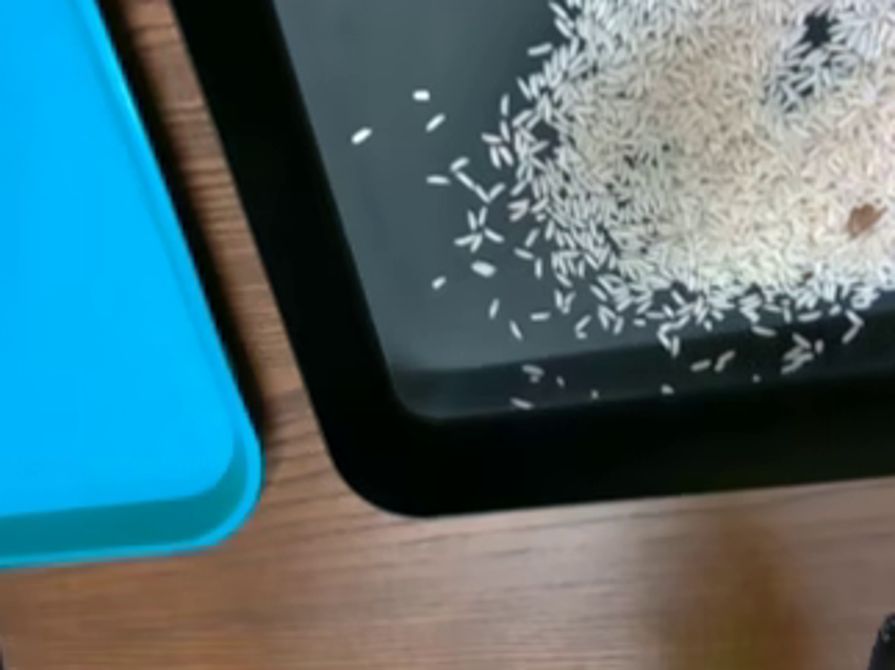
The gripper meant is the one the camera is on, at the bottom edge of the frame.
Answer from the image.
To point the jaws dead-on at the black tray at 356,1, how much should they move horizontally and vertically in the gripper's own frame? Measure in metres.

0.022 metres to the left, 0.051 metres up.

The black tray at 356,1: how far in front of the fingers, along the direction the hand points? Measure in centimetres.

19.0 centimetres.

